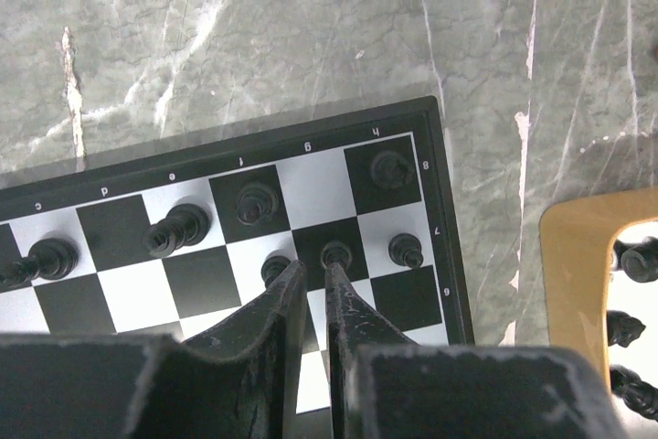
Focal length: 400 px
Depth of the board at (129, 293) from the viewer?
7.4 inches
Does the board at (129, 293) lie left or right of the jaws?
left
